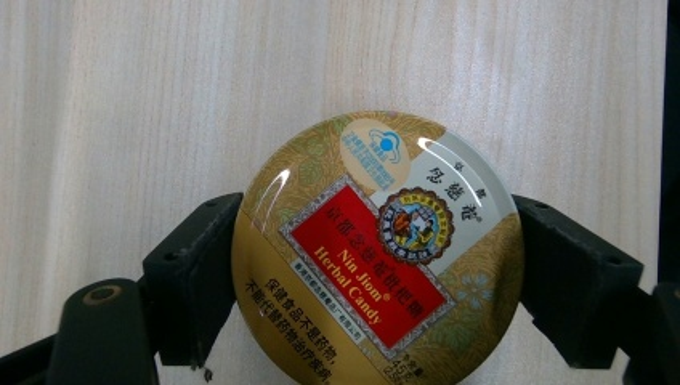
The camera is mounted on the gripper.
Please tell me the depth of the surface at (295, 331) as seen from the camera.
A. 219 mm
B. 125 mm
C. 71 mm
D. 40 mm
C.
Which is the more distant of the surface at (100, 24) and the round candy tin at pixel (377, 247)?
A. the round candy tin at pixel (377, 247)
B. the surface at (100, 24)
B.
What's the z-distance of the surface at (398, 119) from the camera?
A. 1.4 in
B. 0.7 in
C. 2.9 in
C.
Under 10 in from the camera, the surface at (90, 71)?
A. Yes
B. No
A.
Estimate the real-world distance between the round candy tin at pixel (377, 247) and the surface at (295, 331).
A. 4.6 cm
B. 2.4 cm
B.
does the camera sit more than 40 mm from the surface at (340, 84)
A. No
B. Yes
B.
